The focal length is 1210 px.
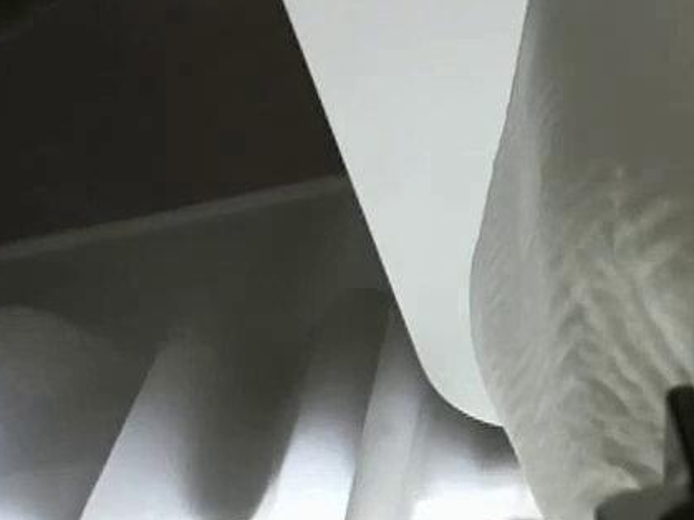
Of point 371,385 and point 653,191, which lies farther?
point 371,385

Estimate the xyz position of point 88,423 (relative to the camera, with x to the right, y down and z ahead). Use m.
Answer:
(-0.239, 0.156, 1.196)

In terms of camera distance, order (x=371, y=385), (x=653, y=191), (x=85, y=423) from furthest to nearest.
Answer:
(x=85, y=423)
(x=371, y=385)
(x=653, y=191)

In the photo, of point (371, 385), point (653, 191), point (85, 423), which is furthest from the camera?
point (85, 423)

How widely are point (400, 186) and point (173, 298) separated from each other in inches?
32.55

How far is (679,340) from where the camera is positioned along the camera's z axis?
140 millimetres

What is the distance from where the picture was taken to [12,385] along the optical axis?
47.36 inches

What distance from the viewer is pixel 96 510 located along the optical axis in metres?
0.98

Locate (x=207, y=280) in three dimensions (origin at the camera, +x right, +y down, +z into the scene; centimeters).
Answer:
(-17.5, 2.9, 163.0)

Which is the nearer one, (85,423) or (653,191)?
(653,191)

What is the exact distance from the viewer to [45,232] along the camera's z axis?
1.89 m

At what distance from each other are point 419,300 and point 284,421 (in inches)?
11.22

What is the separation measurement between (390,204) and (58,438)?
0.49 meters

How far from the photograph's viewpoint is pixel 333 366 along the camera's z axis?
1.11m

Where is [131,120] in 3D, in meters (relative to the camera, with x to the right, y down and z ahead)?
(-0.286, -0.189, 1.748)

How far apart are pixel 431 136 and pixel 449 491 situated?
300 millimetres

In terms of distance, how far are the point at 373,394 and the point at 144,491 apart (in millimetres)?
199

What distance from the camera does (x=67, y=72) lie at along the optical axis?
1.72 metres

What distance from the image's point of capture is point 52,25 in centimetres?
167.8

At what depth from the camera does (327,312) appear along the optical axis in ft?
4.22

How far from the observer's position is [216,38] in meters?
1.65

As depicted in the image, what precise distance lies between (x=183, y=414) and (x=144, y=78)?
2.400 ft
